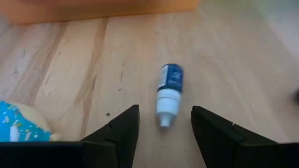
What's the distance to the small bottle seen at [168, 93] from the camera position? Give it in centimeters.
Close to 10.5 cm.
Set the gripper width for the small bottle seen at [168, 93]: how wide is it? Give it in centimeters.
Probably around 1.7 cm.
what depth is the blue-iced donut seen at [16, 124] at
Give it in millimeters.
About 80 mm.
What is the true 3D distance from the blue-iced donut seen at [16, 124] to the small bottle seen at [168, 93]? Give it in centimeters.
Best guess: 8.9 cm.
